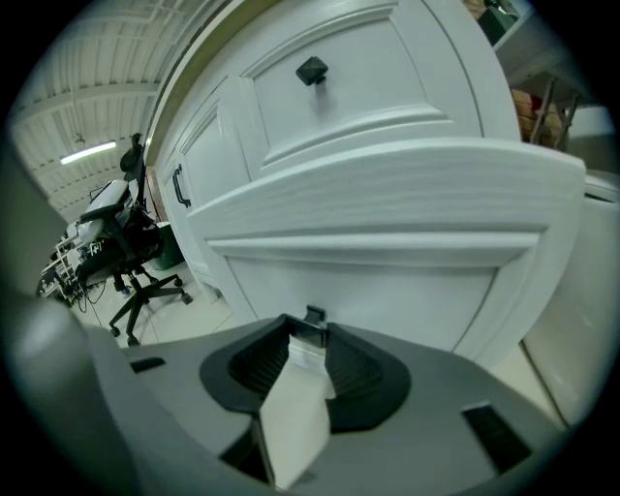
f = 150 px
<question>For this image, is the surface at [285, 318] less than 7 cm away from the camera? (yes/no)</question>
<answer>no</answer>
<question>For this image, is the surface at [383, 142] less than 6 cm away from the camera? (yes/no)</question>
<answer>no</answer>
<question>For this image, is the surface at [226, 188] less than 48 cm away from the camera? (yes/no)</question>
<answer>yes</answer>
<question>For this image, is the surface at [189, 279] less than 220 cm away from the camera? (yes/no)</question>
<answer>yes</answer>
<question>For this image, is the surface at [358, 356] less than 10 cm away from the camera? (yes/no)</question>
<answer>yes</answer>
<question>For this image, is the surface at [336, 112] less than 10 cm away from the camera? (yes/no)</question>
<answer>no</answer>
